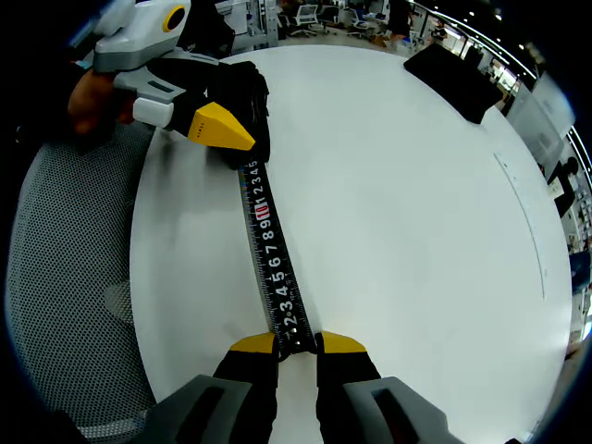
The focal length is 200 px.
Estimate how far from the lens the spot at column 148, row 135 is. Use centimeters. approx. 20.3 centimeters
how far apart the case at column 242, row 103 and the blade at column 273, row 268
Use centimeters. approx. 13.9 centimeters
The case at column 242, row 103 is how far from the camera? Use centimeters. approx. 13.6 centimeters
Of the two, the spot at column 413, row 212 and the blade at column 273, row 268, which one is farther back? the spot at column 413, row 212
